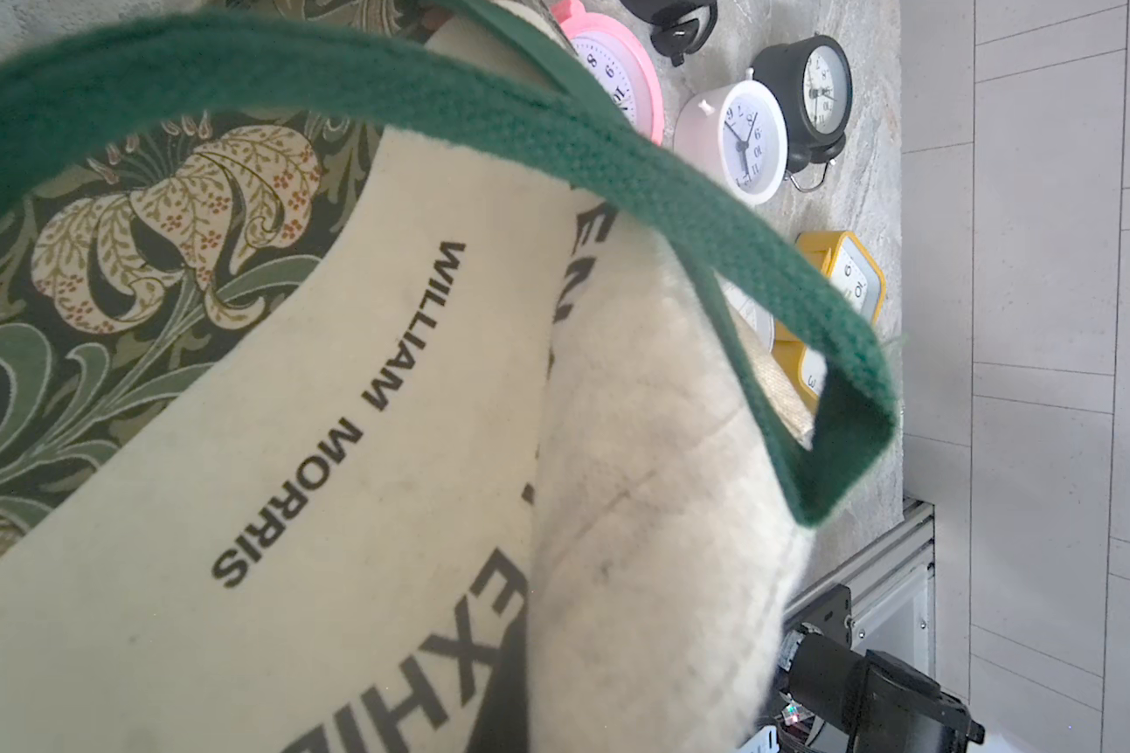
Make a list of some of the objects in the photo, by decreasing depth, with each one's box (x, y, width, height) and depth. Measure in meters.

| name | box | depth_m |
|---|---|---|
| black alarm clock | [752, 34, 101, 140] | 0.478 |
| white alarm clock | [673, 78, 114, 127] | 0.458 |

